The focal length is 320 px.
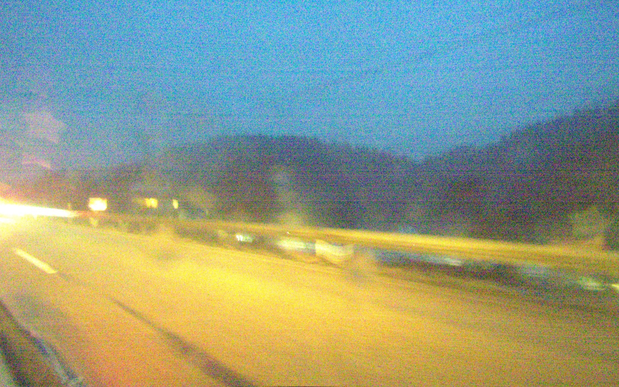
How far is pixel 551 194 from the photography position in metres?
19.0

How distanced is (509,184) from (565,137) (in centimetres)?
470

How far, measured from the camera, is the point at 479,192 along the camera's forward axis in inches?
746

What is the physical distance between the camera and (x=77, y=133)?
17.0 m

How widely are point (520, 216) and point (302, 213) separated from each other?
5110cm

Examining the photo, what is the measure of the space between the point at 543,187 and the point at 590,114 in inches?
195

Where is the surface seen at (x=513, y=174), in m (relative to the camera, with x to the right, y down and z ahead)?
(14.47, -1.17, 22.32)

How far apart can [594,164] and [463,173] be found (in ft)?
21.0

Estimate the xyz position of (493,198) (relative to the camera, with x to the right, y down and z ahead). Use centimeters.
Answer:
(1184, 35, 2014)

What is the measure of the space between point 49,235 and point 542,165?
2497 centimetres

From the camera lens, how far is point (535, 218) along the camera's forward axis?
771 inches

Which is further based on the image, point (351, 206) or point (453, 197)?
point (351, 206)

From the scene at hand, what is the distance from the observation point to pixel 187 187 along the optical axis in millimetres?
3449

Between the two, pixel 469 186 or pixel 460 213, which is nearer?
pixel 469 186

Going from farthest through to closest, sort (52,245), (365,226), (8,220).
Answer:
1. (8,220)
2. (52,245)
3. (365,226)

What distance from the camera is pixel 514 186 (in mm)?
22548

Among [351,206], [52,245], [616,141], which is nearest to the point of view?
[52,245]

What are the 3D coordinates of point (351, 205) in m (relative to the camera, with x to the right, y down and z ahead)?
(7.59, 2.11, 52.07)

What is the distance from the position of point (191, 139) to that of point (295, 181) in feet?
5.05

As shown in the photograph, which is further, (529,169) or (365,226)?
(529,169)

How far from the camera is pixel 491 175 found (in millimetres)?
20298

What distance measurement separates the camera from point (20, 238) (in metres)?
12.8

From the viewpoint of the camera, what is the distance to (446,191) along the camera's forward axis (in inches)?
800
